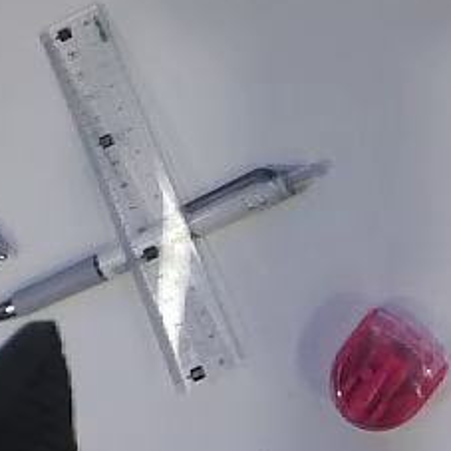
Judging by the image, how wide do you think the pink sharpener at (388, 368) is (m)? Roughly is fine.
0.04 m
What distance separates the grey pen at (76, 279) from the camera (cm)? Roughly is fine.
39 cm
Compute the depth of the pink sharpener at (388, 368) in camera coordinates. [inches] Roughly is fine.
14 in
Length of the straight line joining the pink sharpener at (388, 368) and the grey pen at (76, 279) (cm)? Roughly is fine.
13 cm
